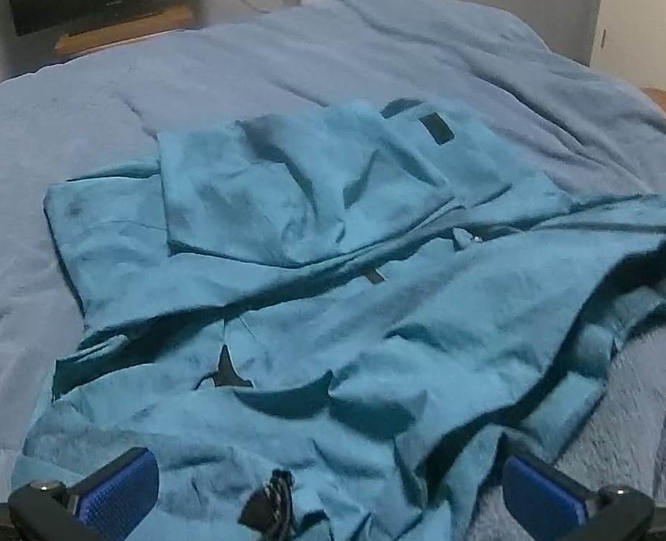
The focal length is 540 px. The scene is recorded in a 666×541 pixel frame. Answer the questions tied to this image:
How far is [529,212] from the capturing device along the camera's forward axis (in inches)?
24.76

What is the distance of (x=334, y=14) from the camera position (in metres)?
1.24

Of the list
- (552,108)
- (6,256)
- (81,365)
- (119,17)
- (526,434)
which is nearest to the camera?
(526,434)

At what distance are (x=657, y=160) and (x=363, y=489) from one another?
2.700 feet

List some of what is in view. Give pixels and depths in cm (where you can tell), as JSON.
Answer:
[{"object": "large teal jacket", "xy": [316, 294], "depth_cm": 56.7}, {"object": "black drawcord", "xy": [275, 533]}]

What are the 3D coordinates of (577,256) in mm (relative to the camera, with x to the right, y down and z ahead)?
(115, -8, 231)

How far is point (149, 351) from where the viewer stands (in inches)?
18.78

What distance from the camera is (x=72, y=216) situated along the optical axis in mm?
609

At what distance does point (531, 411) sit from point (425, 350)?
0.06m

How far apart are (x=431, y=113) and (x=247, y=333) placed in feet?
1.66

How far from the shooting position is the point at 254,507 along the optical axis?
0.602 ft

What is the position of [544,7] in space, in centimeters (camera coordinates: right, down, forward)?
(108.0, -138.5, 234.6)

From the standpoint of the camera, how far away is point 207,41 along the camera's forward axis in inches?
45.46

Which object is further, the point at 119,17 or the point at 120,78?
the point at 119,17

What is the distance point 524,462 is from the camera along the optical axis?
0.389 feet

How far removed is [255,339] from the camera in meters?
0.48

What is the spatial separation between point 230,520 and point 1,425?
1.143 feet

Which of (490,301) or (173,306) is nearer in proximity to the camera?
(490,301)
